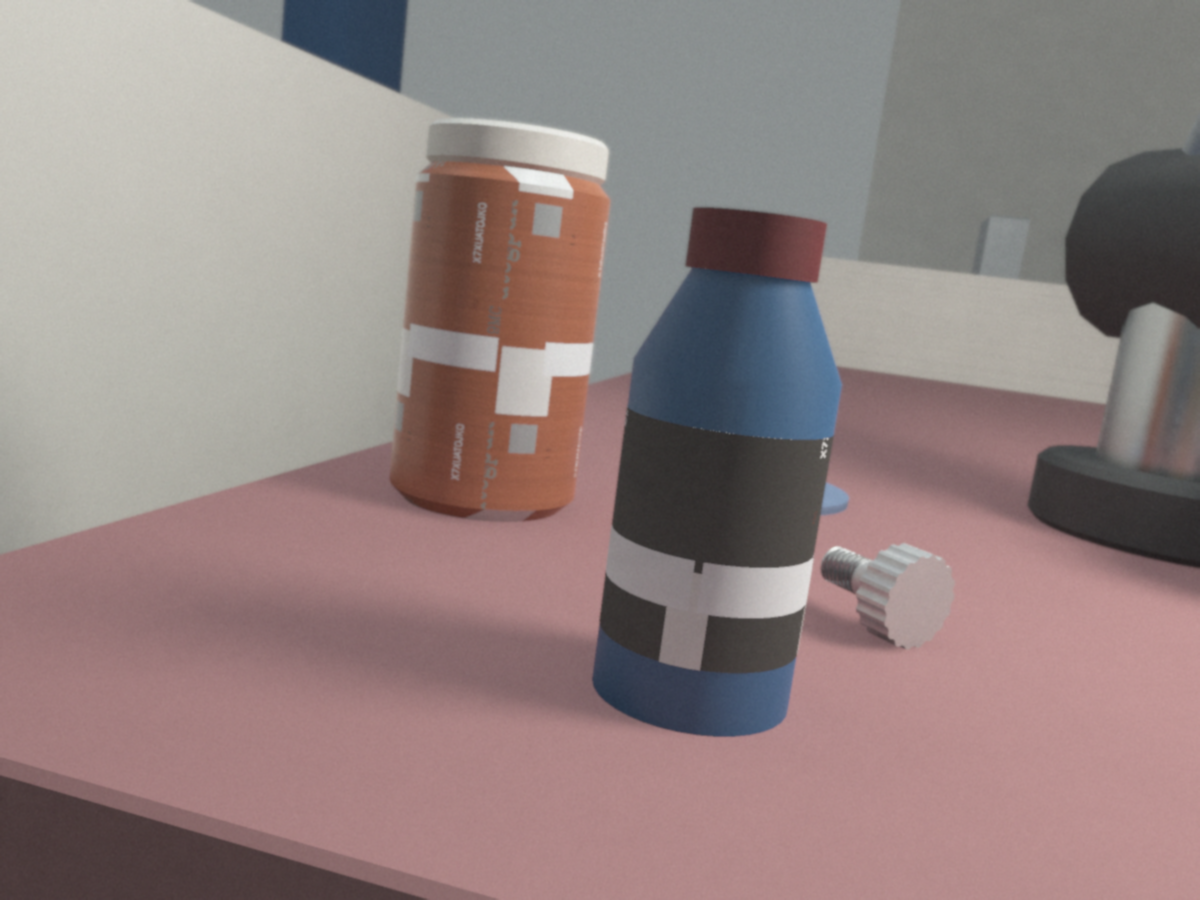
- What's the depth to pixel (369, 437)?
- That's 106.3 cm.
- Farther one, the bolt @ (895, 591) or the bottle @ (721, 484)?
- The bolt is the farther one.
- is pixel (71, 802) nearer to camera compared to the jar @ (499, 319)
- yep
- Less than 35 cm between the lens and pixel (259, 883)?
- yep
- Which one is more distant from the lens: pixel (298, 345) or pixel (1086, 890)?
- It's pixel (298, 345).
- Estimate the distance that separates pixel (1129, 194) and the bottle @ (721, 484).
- Around 37.7 cm.
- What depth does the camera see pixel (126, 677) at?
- Pixel (126, 677) sits about 21.6 cm away.
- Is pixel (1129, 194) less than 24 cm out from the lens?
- nope
